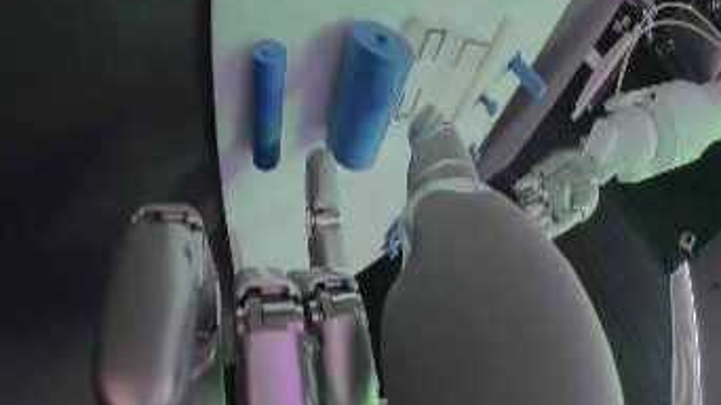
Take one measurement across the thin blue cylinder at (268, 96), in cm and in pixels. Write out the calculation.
Physical size ≈ 4.7 cm
Opposite edges: (268, 41), (268, 169)
Apparent size = 169 − 41 = 128 px
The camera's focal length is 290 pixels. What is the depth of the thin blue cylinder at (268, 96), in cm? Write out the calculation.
Distance from the camera = focal length × physical size ÷ apparent size = 290 × 4.7 ÷ 128 = 10.6 cm
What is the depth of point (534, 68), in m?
0.355
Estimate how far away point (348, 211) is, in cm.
25.1
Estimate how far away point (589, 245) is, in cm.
138.5
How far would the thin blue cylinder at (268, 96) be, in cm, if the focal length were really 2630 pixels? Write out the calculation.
Distance from the camera = focal length × physical size ÷ apparent size = 2630 × 4.7 ÷ 128 = 96.6 cm
